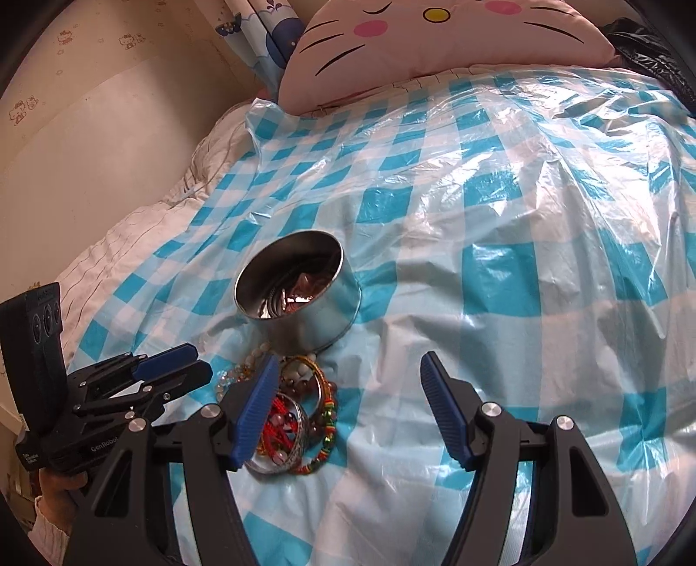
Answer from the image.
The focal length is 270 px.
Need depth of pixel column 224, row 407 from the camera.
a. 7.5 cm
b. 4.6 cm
a.
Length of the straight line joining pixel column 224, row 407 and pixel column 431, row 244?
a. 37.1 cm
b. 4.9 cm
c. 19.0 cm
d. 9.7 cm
c.
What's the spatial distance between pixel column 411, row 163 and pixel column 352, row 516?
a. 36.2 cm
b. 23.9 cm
a.
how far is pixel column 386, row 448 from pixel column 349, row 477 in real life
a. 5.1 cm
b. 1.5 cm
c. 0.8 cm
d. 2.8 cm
d.
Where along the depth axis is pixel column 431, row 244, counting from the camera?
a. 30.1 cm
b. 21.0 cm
b.
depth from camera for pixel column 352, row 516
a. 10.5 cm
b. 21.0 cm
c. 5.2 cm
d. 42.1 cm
a.
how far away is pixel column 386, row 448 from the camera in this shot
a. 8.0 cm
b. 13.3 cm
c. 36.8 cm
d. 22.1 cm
b.
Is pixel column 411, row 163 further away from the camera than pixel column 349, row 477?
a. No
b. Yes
b.
